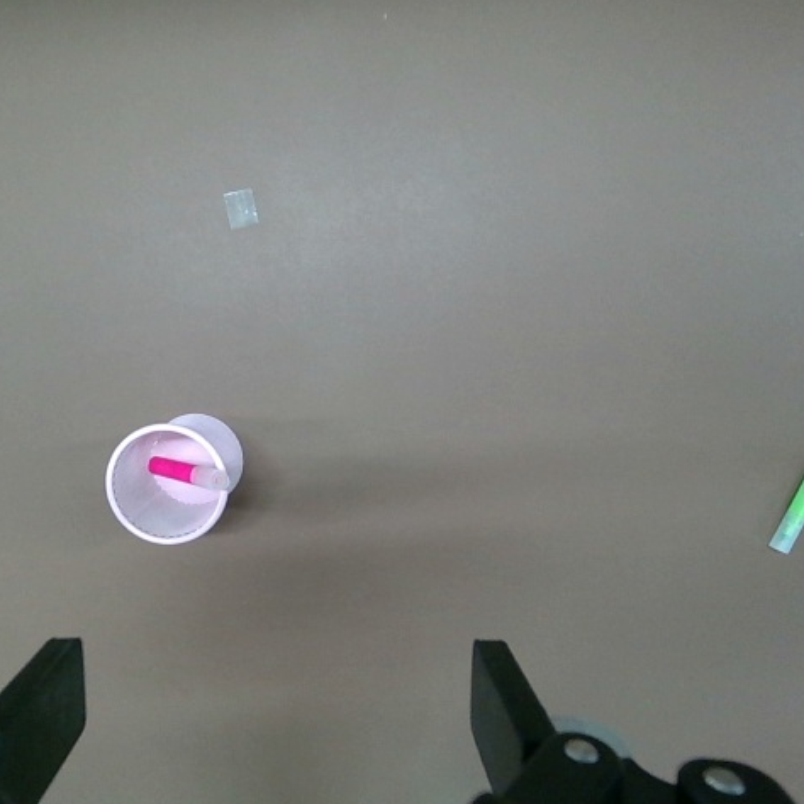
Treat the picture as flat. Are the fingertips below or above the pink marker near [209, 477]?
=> In the picture, the fingertips are below the pink marker near [209, 477].
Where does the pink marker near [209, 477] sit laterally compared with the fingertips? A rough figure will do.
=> Just about 0.07 m left.
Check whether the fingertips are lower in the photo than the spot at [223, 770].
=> No.
